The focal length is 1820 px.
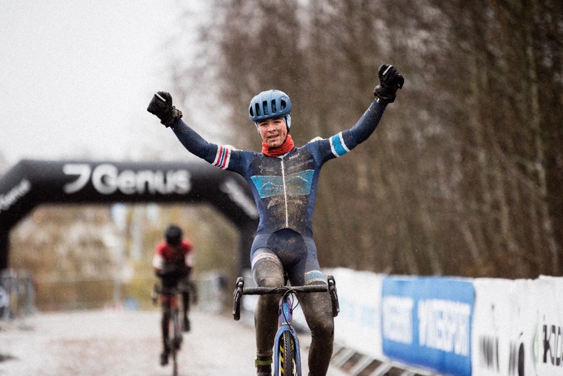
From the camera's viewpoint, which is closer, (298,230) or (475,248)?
(298,230)

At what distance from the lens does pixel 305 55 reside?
174 feet

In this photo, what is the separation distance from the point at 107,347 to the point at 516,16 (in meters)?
10.4

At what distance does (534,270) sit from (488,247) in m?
8.25

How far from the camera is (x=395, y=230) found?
50.8 m

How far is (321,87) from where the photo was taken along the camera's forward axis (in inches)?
2066

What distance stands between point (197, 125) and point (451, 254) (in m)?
21.0

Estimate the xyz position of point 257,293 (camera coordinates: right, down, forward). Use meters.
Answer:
(-0.16, 0.70, 12.08)

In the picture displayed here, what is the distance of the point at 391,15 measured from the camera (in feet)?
132

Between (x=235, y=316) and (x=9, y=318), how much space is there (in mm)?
36558

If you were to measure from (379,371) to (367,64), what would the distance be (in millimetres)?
23099

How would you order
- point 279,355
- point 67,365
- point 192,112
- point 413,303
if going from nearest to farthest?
1. point 279,355
2. point 413,303
3. point 67,365
4. point 192,112

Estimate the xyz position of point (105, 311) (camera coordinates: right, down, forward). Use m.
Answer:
(-6.23, 4.37, 64.44)

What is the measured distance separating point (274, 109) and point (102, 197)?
1199 inches

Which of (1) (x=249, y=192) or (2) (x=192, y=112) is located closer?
(1) (x=249, y=192)

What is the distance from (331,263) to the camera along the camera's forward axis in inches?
2389

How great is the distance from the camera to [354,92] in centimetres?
4869

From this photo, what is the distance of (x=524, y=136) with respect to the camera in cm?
2914

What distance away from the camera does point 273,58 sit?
174 feet

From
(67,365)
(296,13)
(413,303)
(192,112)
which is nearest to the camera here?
(413,303)

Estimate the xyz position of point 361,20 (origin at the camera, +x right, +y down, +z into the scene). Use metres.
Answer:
(1.93, -4.04, 43.78)

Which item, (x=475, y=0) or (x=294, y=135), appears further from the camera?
(x=294, y=135)

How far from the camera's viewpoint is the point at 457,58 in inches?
1452
